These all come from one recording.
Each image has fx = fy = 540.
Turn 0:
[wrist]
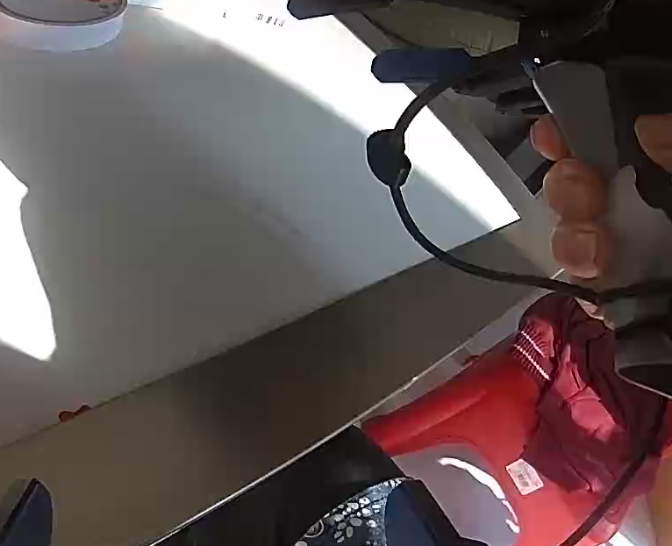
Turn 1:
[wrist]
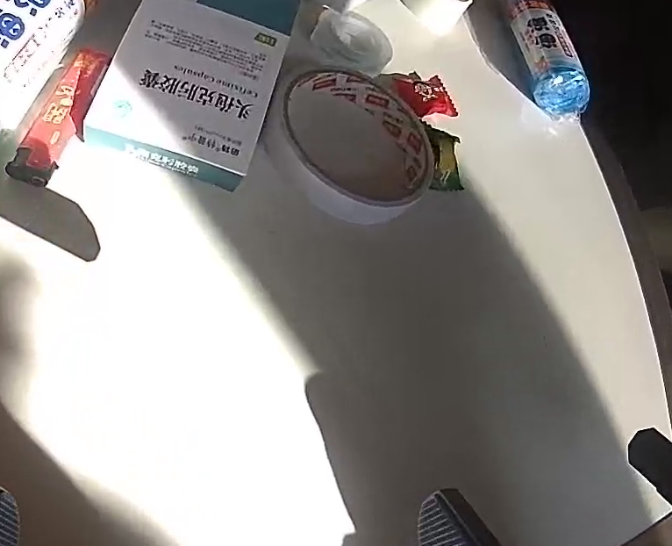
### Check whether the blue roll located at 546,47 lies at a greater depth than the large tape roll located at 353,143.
yep

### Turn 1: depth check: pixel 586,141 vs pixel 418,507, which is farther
pixel 586,141

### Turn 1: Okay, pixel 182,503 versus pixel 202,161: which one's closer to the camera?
pixel 182,503

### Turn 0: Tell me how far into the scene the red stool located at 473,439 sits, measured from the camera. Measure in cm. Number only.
69.9

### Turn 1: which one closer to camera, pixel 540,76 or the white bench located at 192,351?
white bench located at 192,351

